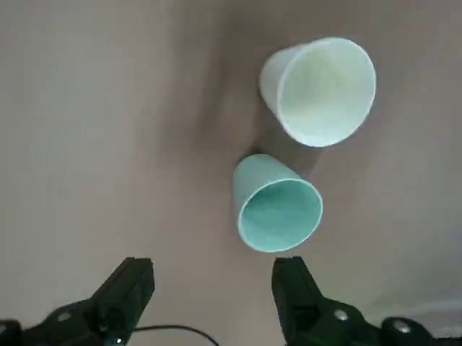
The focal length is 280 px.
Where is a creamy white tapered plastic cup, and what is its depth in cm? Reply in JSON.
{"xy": [318, 83], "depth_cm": 27.0}
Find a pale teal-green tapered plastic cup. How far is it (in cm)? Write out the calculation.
Pixel: (278, 205)
Edges: (271, 157), (285, 249)
Size in pixels = √((285 − 271)² + (249 − 157)²) = 93 px
True size ≈ 9.1 cm
Distance = focal length × true size ÷ size in pixels = 280 × 9.1 ÷ 93 = 27.4 cm
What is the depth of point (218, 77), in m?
0.26
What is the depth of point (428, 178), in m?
0.37
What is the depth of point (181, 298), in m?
0.38
